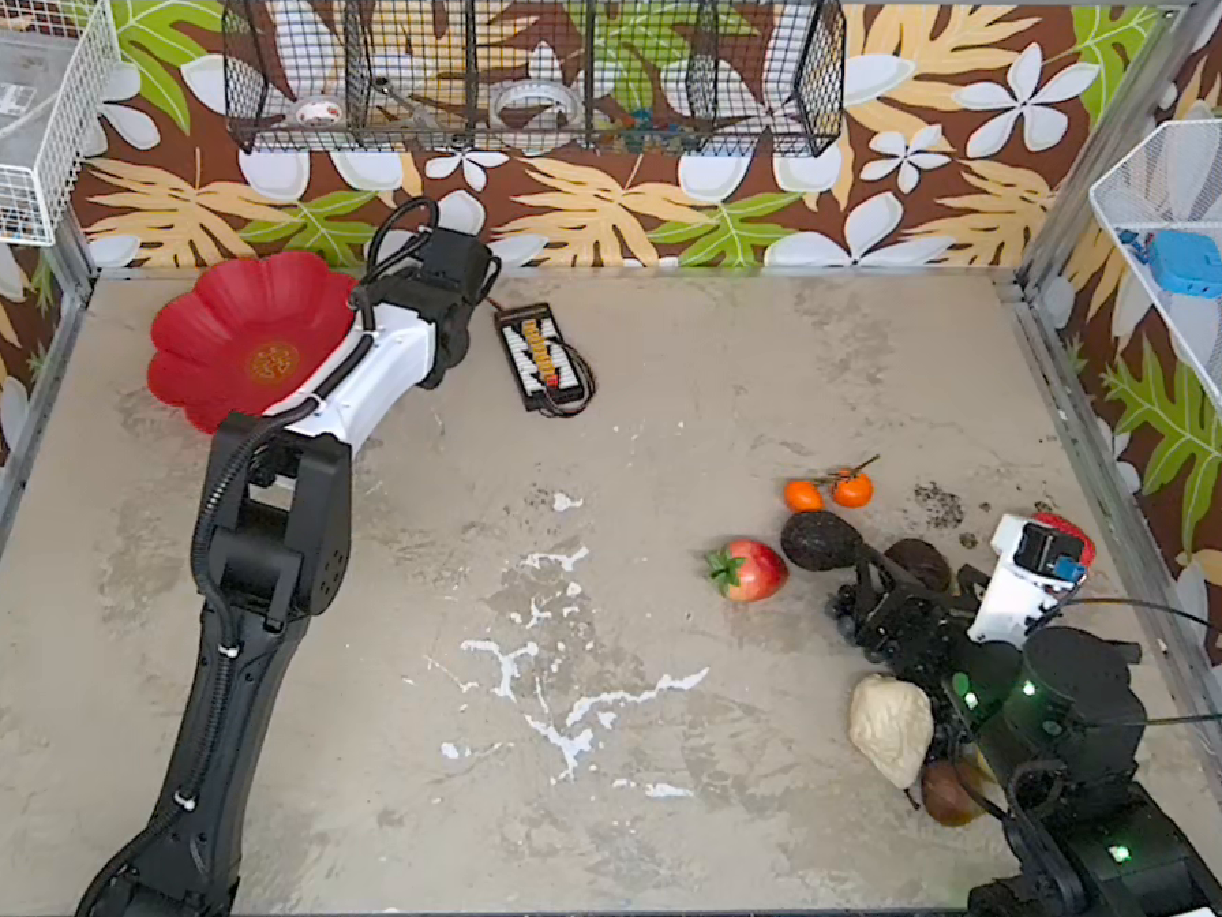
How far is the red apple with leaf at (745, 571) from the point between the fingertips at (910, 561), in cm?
16.9
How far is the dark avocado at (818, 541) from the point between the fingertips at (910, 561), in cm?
14.9
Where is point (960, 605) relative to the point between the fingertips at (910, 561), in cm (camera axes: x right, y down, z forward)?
-0.2, 1.3, -9.3
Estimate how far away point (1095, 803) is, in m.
0.608
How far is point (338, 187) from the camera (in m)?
1.163
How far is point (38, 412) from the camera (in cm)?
113.8
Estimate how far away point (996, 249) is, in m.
1.246
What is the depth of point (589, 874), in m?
0.811
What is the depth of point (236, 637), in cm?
66.4
